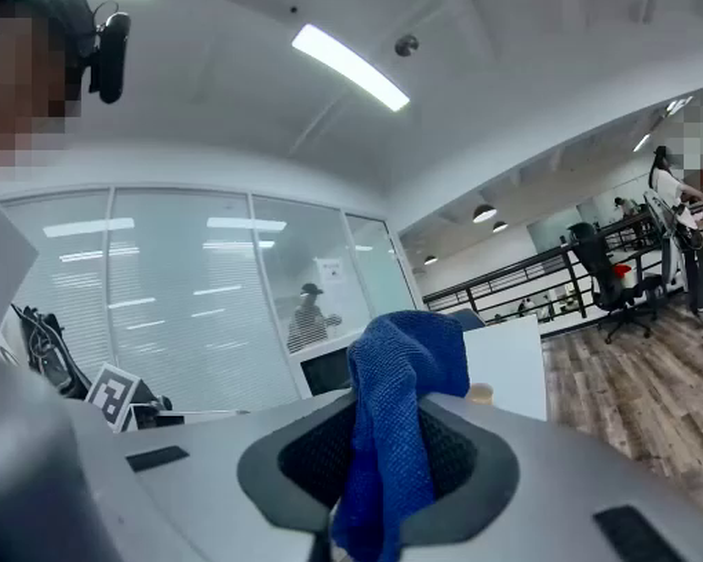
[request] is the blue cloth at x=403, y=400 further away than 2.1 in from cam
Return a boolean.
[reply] True
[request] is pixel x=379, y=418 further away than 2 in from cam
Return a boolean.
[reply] True
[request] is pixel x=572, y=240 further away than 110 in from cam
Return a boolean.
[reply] False
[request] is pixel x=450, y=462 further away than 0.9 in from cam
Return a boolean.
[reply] True
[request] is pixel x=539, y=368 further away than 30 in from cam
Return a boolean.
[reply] False
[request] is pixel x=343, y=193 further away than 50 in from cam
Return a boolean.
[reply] True
